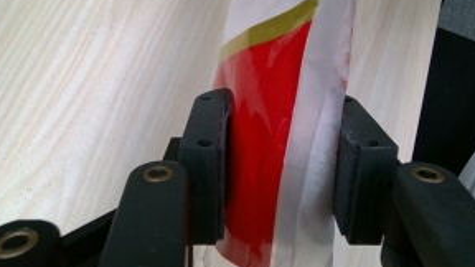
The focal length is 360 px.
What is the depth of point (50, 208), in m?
0.238
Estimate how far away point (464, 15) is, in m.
1.110
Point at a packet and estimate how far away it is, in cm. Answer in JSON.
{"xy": [287, 28], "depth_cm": 8.7}
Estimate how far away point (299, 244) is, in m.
0.091
